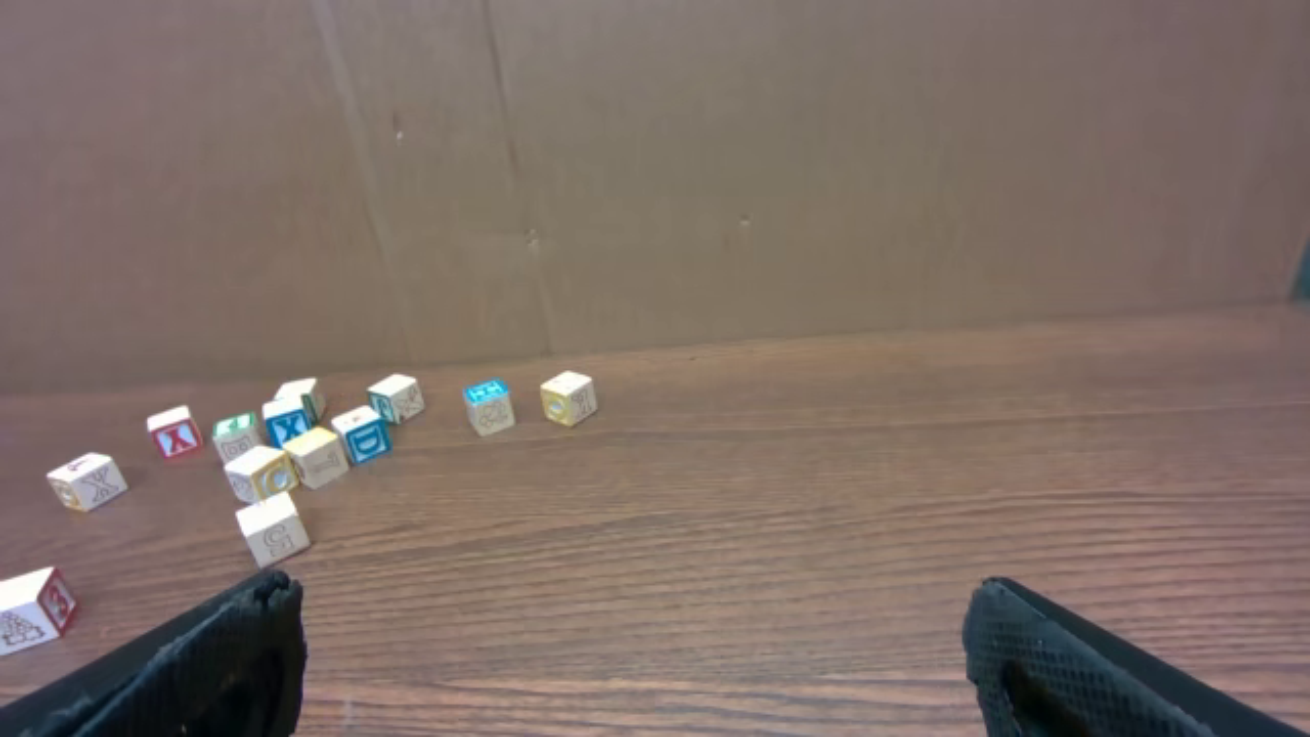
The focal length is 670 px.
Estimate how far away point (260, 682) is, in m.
0.085
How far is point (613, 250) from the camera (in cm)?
60.1
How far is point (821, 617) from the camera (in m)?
0.321
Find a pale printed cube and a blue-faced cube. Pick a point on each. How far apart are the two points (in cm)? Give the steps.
Pale printed cube: at (316, 451), depth ≈ 47.4 cm
Blue-faced cube: at (361, 426), depth ≈ 49.6 cm
Offset across the image ≈ 2.8 cm
Depth offset = 49.6 - 47.4 = 2.2 cm
Total distance = sqrt(offset across the image^2 + depth offset^2) = sqrt(2.8^2 + 2.2^2) = 3.6 cm
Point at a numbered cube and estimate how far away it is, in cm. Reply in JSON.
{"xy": [89, 482], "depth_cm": 48.2}
